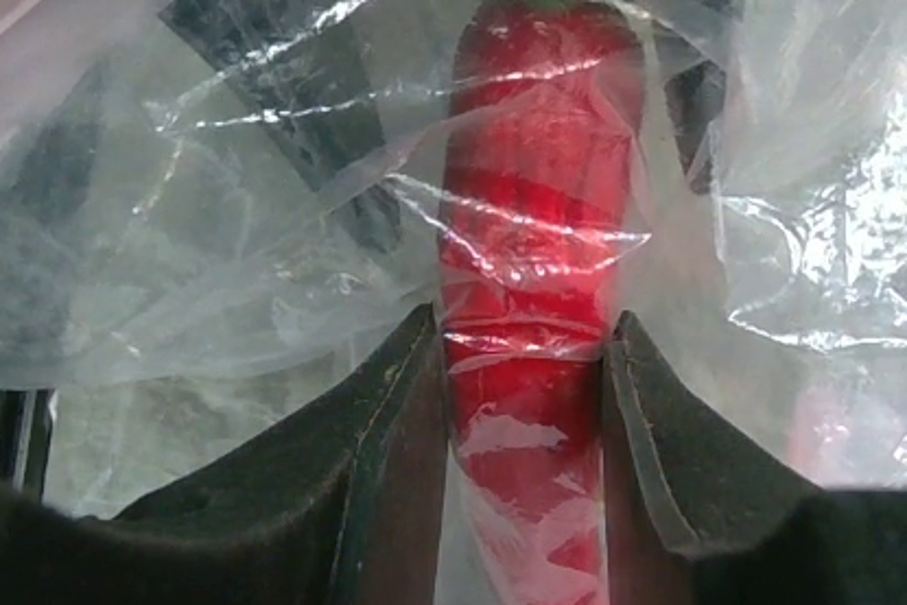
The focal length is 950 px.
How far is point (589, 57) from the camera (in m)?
0.114
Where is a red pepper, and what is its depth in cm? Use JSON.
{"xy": [547, 64], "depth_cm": 11.4}
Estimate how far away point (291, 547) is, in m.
0.060
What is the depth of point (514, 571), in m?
0.139
